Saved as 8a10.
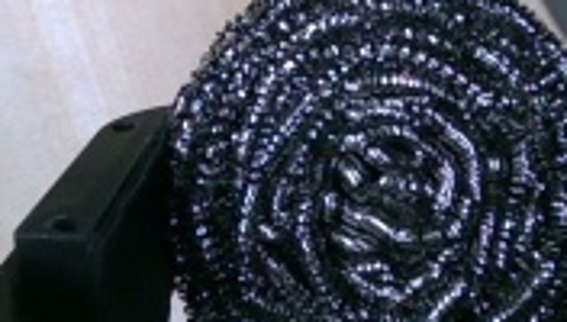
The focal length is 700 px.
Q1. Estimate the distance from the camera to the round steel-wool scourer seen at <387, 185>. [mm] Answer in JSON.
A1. {"answer_mm": 70}

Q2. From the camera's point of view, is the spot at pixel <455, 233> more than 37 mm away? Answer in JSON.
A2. {"answer": true}

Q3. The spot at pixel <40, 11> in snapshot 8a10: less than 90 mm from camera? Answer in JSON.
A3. {"answer": false}

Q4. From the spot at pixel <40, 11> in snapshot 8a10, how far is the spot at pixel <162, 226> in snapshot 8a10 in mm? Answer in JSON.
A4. {"answer_mm": 140}

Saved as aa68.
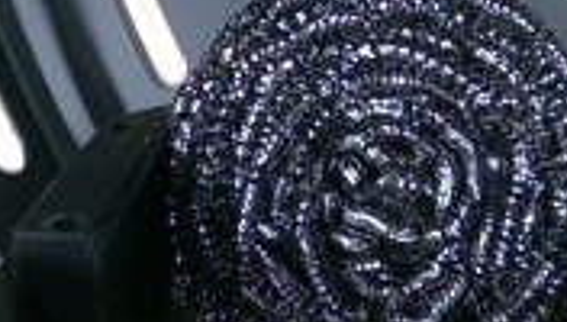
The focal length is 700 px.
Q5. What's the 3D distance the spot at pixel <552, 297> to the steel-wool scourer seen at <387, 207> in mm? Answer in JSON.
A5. {"answer_mm": 20}

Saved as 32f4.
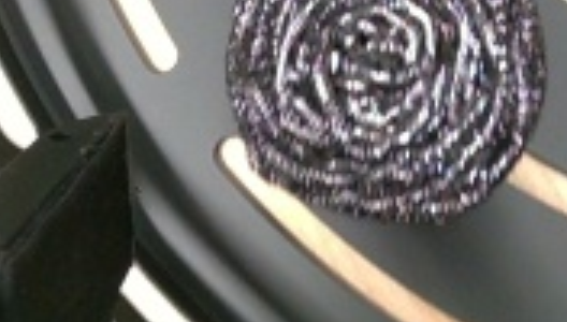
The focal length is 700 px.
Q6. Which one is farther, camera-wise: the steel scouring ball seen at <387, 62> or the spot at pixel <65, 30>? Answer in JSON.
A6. {"answer": "spot at pixel <65, 30>"}

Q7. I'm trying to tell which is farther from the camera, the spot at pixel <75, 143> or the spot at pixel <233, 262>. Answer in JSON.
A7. {"answer": "spot at pixel <233, 262>"}

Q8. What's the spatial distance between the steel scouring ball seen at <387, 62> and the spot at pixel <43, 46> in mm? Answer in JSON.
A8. {"answer_mm": 88}

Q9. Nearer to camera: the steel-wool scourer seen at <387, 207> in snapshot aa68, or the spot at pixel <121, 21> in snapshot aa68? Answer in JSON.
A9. {"answer": "steel-wool scourer seen at <387, 207> in snapshot aa68"}

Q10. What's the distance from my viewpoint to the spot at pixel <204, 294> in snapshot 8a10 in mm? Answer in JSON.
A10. {"answer_mm": 77}

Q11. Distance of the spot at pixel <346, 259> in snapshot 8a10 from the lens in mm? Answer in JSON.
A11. {"answer_mm": 72}

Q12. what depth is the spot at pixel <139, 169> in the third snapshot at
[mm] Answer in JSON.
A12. {"answer_mm": 167}

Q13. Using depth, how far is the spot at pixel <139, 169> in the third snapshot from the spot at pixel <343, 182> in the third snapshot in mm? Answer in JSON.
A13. {"answer_mm": 62}

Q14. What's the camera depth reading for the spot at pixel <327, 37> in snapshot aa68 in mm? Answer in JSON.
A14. {"answer_mm": 75}

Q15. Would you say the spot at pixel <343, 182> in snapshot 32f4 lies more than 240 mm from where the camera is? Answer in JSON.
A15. {"answer": false}

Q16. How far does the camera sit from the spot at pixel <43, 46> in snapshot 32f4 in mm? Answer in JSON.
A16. {"answer_mm": 165}

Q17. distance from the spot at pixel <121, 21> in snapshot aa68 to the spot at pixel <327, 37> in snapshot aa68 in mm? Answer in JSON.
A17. {"answer_mm": 81}

